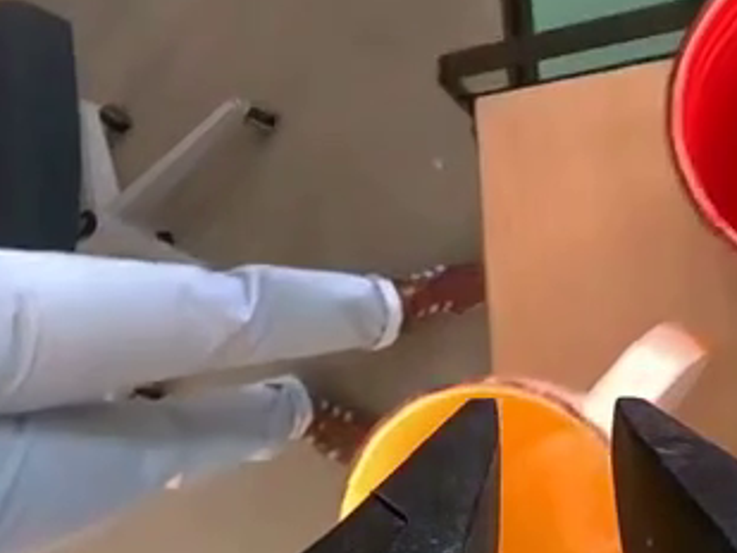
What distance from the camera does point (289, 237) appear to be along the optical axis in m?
1.609

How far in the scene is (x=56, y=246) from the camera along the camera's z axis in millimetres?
1180

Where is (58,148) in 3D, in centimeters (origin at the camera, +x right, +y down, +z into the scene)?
(-43.5, -18.1, 120.6)

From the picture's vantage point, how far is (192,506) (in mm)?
1605

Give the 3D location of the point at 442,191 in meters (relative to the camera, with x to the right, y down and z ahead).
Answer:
(0.142, -0.157, 1.452)

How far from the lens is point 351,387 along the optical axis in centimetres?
147.2

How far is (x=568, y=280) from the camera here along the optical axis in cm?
29.2

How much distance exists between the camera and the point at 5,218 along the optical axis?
1.158m

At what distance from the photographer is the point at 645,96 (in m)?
0.286

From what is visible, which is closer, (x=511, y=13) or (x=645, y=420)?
(x=645, y=420)

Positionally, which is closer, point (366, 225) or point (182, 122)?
point (366, 225)

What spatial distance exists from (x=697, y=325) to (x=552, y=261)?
0.200 ft

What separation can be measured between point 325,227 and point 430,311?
335mm

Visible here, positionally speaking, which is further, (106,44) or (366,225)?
(106,44)

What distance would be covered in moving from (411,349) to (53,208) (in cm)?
60.6

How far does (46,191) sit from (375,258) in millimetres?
570

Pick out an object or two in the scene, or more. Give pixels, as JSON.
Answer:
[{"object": "orange mug", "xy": [504, 527]}]

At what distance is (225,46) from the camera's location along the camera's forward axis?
1.764 m
